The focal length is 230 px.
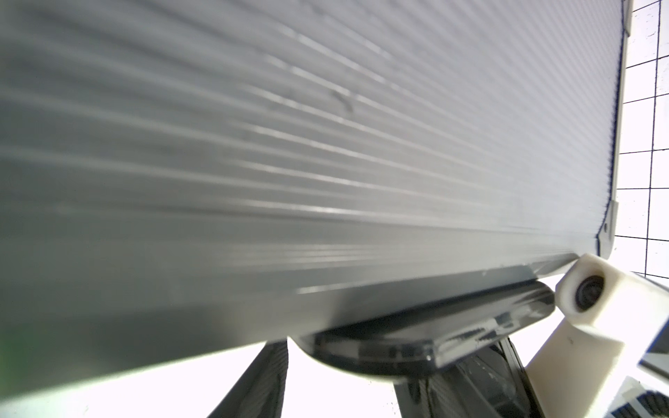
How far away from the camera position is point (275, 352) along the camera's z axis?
0.268 feet

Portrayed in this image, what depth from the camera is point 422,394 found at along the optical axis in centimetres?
6.2

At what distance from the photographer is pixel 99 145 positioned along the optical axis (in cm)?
4.3

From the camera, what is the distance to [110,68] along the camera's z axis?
42 millimetres

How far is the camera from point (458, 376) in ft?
0.21

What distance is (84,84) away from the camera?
4.0 centimetres

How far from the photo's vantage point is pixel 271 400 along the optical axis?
76 millimetres

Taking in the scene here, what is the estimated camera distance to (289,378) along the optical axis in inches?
5.49

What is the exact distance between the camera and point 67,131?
1.57 inches
